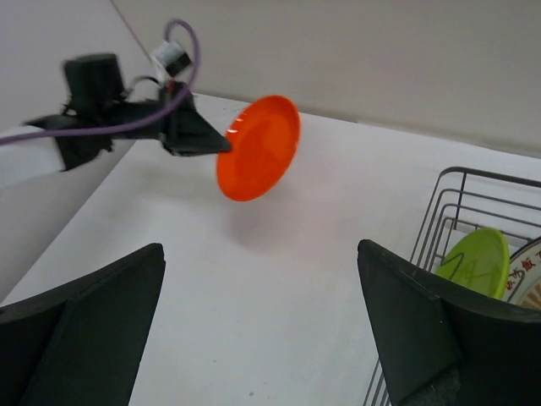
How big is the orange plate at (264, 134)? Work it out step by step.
Physical size ≈ 14.7 cm
Opposite edges: (230, 197), (286, 98)
Size in the image = sqrt((286 - 230)^2 + (197 - 98)^2) = 114 px
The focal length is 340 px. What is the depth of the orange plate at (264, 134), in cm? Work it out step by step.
Distance = focal length * physical size / size in the image = 340 * 14.7 / 114 = 43.8 cm
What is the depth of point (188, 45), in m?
0.69
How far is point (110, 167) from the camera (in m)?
0.80
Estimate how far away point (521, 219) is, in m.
0.46
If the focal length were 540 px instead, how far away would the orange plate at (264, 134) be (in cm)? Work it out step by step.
Distance = focal length * physical size / size in the image = 540 * 14.7 / 114 = 69.6 cm
